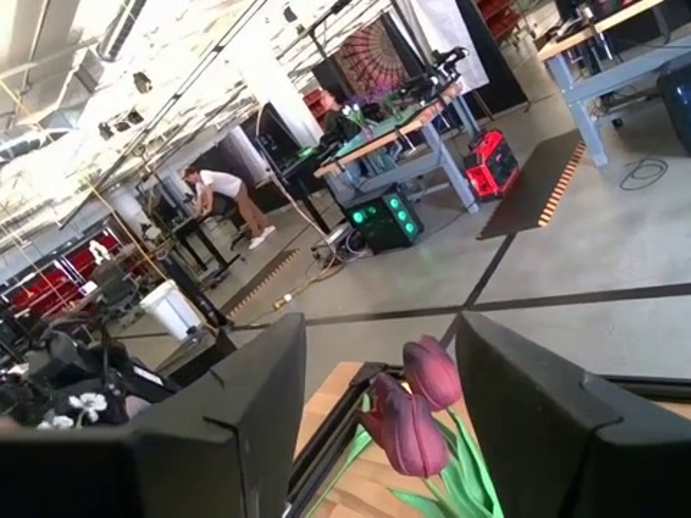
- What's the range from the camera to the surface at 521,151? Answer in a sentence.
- I'd say 13 ft.
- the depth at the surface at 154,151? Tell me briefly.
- Depth: 17 ft.
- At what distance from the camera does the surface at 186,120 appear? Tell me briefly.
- Around 17 ft.
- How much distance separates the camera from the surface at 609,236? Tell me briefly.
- About 8 ft.
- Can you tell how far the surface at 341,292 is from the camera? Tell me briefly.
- About 12 ft.
